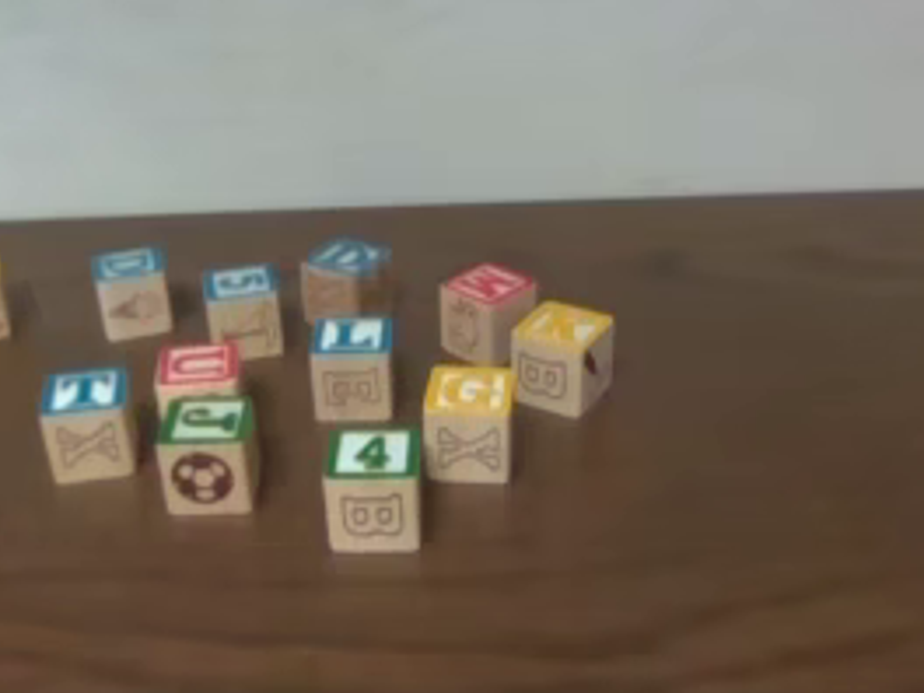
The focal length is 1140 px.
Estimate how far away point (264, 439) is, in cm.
43.8
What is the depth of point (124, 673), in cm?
33.7
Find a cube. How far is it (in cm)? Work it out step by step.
Location: (561, 337)
Endpoints: (557, 410), (566, 306)
Span in pixels = √((566 - 557)² + (410 - 306)²) = 104 px
Actual span ≈ 4.0 cm
Depth = focal length × actual span / span in pixels = 1140 × 4.0 / 104 = 43.8 cm
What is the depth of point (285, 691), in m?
0.327
